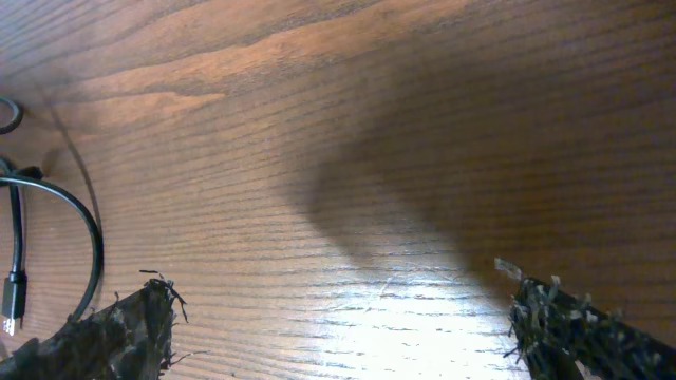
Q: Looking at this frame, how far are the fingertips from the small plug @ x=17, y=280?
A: It measures 10.5 in.
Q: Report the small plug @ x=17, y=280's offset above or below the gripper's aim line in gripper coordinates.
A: Shift 3.4 in down.
